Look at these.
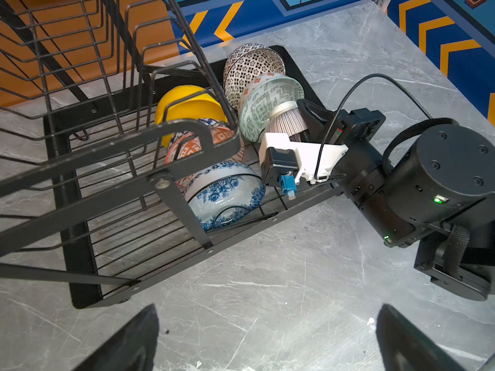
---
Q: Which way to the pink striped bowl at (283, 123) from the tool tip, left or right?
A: right
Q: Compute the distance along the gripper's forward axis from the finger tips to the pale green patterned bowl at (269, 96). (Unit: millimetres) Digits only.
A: 295
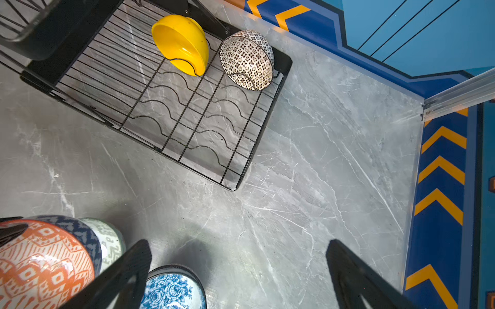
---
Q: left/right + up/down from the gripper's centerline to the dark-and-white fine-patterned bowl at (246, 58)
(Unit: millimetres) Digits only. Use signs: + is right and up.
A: (14, 83)
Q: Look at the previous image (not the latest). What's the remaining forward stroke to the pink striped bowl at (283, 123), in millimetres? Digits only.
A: 256
